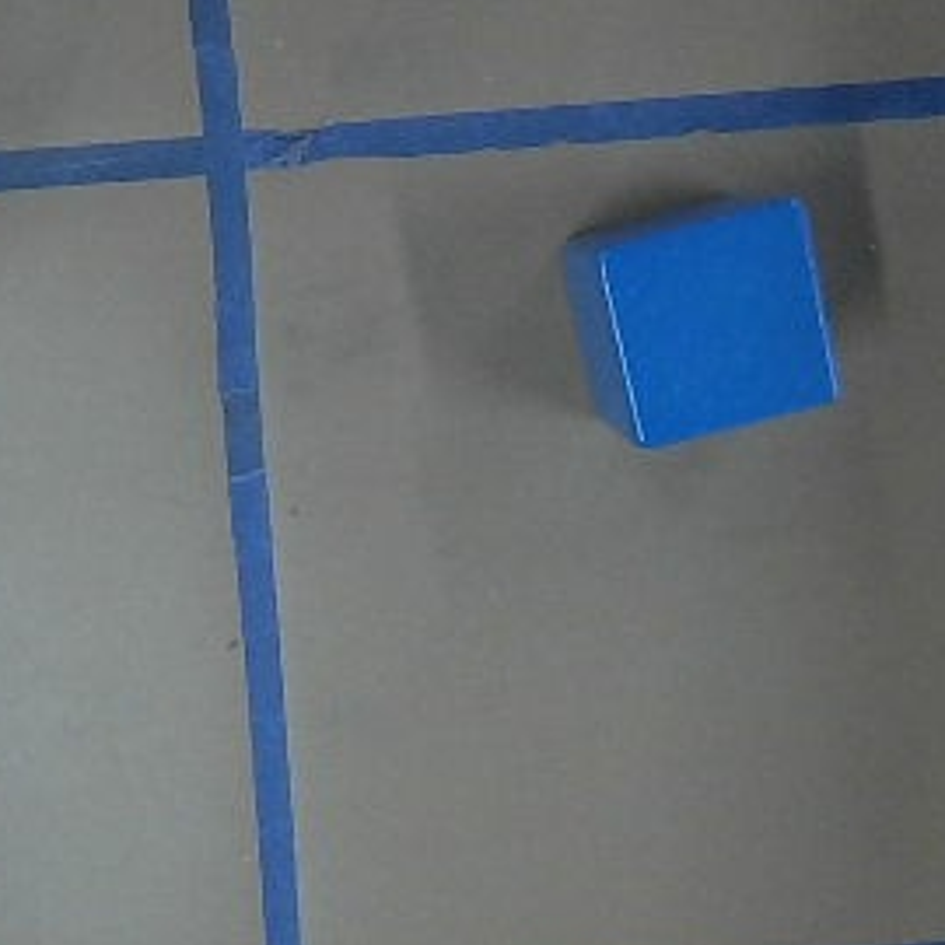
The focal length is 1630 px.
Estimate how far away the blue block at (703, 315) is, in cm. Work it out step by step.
Real span ≈ 5.2 cm
Opposite edges: (677, 212), (732, 429)
Span in the image = sqrt((732 - 677)^2 + (429 - 212)^2) = 224 px
Depth = focal length * real span / span in the image = 1630 * 5.2 / 224 = 37.8 cm
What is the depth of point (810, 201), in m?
0.421
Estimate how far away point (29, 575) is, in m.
0.440
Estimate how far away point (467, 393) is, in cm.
43.1
